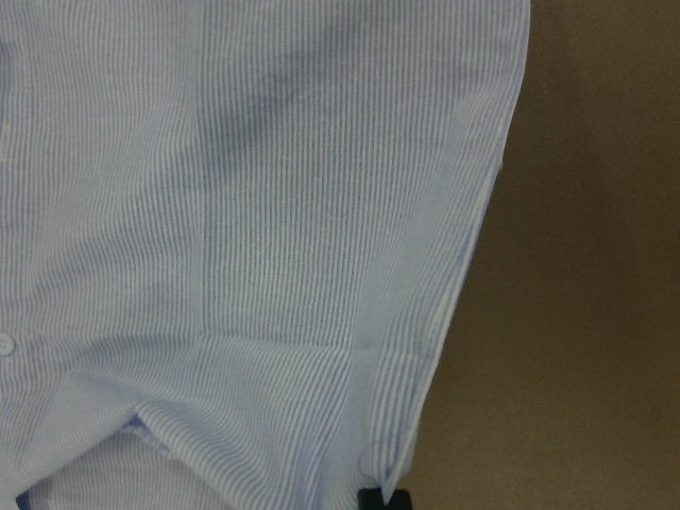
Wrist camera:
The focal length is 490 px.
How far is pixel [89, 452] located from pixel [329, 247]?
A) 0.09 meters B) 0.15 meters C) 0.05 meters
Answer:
B) 0.15 meters
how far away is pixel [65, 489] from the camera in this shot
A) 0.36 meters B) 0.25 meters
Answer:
B) 0.25 meters
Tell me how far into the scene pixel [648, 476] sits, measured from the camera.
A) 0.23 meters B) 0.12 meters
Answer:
A) 0.23 meters
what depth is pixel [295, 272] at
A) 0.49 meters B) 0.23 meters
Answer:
B) 0.23 meters
